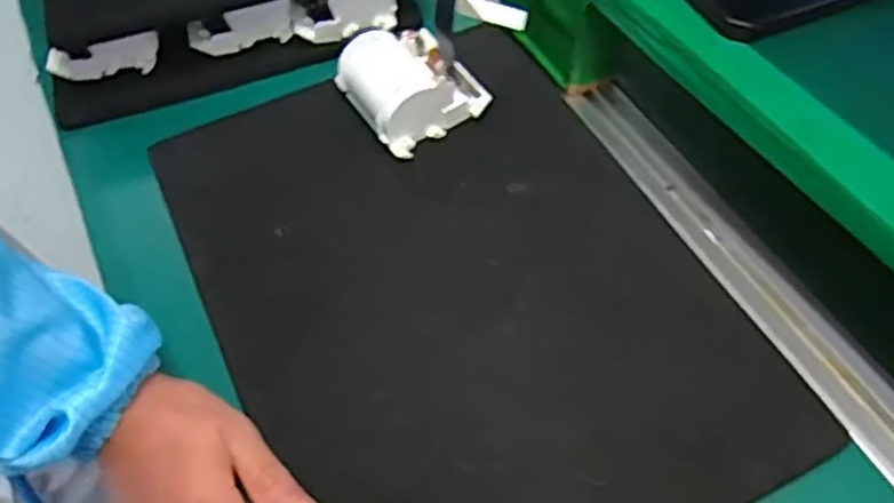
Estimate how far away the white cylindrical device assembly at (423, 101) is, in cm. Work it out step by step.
Edges: (355, 36), (446, 134)
Actual size ≈ 8.3 cm
Size in pixels = √((446 - 355)² + (134 - 36)²) = 134 px
Focal length ≈ 800 px
Distance from the camera = focal length × actual size / size in pixels = 800 × 8.3 / 134 = 49.6 cm
